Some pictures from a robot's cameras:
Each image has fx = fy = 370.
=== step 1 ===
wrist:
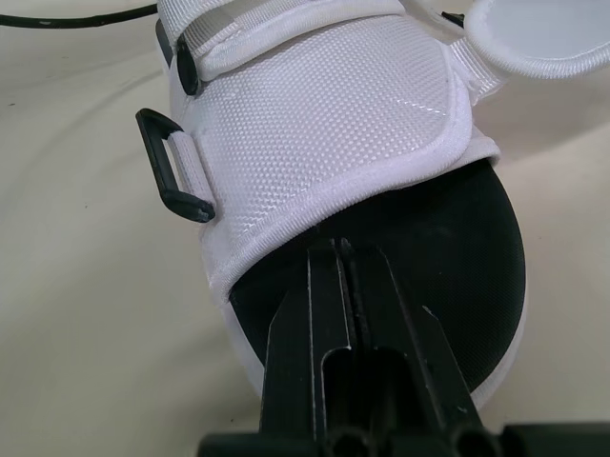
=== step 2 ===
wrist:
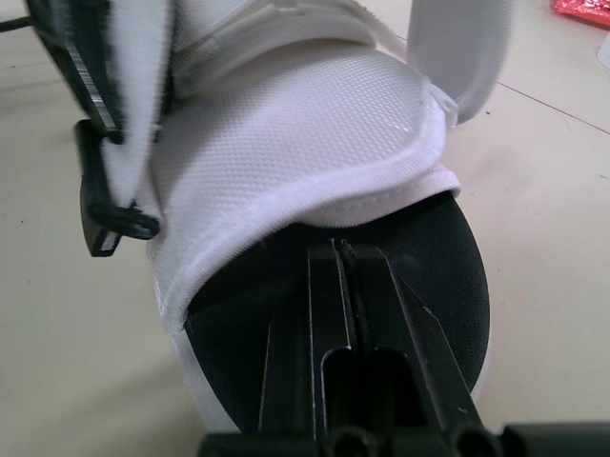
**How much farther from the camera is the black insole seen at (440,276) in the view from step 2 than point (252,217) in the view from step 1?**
2.3 cm.

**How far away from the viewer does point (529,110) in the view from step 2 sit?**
19.5 cm.

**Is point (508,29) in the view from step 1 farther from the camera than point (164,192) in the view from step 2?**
Yes.

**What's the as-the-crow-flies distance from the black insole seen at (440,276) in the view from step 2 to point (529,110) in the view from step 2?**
13.8 cm.

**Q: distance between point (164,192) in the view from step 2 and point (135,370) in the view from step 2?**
4.8 cm.

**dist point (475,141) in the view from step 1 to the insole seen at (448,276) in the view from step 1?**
4.0 cm.

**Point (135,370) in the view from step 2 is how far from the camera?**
9.5 cm.

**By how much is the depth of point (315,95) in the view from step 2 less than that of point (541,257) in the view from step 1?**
2.4 cm.

